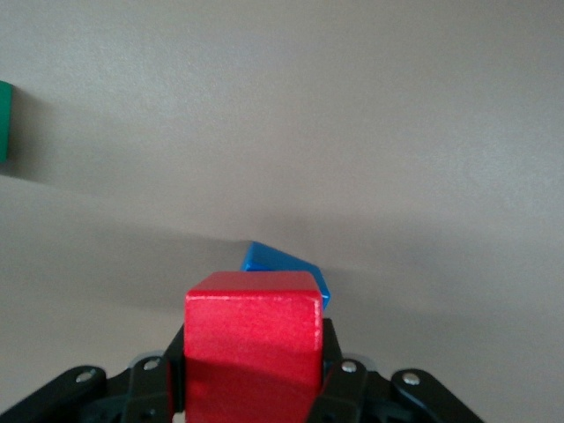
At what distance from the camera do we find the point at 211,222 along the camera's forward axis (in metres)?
0.229

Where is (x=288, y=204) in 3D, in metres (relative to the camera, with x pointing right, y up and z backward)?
(0.003, 0.006, -0.228)

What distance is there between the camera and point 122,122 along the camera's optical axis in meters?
0.218

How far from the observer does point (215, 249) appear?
23.3 centimetres

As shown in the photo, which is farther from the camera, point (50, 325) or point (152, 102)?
point (50, 325)

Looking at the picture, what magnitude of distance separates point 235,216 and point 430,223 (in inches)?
5.22

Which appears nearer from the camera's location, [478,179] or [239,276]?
[239,276]

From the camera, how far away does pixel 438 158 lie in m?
0.225

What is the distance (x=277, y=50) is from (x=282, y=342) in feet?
0.569

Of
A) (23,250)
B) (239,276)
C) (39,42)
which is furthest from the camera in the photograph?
(23,250)

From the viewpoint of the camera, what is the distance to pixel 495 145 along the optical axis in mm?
225

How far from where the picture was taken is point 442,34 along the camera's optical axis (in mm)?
213

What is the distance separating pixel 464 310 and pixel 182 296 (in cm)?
20.1

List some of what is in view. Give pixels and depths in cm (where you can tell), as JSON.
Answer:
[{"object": "red block", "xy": [253, 338], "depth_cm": 12.2}, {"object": "blue cube", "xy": [286, 265]}]

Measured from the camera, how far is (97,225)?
22.8cm

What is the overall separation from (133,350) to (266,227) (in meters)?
0.132

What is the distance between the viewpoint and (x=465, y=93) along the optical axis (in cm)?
21.9

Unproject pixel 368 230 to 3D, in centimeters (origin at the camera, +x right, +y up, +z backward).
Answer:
(5.8, -1.2, -23.2)
